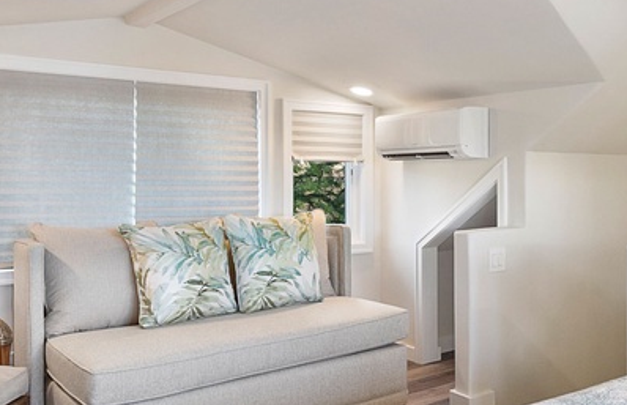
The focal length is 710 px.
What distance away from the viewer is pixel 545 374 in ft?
13.0

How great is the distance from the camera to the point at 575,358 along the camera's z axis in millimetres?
4077

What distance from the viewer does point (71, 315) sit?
344 centimetres

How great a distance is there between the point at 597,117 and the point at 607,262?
1066 mm

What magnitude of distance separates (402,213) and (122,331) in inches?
80.7

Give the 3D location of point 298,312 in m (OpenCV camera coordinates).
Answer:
(-0.06, 0.56, 3.66)

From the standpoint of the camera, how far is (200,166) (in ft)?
14.3

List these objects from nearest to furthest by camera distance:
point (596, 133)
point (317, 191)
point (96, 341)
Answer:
1. point (96, 341)
2. point (596, 133)
3. point (317, 191)

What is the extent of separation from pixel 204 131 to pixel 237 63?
472 mm

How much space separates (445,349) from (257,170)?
1.80m

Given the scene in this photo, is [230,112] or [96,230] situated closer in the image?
[96,230]

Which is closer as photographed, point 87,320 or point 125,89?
point 87,320

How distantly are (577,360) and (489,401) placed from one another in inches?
27.0

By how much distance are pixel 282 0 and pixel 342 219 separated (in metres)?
1.95

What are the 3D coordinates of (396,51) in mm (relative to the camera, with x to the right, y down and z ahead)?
(449, -806, 3744)

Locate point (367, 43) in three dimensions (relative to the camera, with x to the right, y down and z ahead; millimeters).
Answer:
(296, -840, 3728)

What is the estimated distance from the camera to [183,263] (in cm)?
353

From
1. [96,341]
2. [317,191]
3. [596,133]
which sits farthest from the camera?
[317,191]

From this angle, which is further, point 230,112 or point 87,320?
point 230,112

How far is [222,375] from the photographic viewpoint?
10.3 ft

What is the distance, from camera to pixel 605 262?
423 cm

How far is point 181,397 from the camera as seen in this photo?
3055 millimetres

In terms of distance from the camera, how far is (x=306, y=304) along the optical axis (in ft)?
12.6
